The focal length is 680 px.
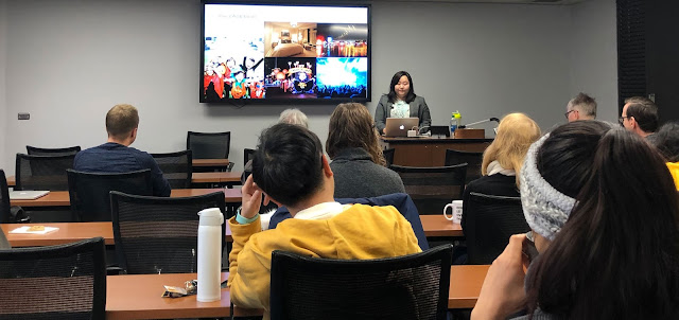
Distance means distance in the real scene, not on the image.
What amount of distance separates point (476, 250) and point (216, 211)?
1395 mm

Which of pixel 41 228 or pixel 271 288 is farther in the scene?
pixel 41 228

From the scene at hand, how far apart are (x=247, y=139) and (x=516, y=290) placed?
24.9ft

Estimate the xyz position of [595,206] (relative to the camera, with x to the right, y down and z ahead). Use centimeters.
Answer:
(36, 6, 94)

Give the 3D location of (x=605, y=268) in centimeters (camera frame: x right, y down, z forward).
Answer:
(36, 15, 92)

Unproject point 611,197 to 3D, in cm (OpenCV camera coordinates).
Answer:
(37, 5, 93)

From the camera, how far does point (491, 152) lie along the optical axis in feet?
10.7

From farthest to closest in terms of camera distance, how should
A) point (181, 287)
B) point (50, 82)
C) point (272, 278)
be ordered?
1. point (50, 82)
2. point (181, 287)
3. point (272, 278)

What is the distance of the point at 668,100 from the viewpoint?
6410mm

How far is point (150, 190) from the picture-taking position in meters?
3.76

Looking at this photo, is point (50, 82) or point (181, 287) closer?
point (181, 287)

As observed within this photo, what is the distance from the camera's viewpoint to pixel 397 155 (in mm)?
6496

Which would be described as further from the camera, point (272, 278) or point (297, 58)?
point (297, 58)

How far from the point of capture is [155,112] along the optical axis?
8406 mm

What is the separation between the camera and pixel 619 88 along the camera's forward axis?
720 cm

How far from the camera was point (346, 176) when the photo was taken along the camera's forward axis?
299 cm

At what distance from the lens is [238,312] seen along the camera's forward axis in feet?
6.24

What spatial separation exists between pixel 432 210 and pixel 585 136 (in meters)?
3.01

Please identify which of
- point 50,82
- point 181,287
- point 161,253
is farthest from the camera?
point 50,82

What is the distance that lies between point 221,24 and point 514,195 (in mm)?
5705

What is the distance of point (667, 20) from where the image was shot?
21.0ft

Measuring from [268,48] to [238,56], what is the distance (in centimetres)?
39

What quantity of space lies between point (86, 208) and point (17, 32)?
542cm
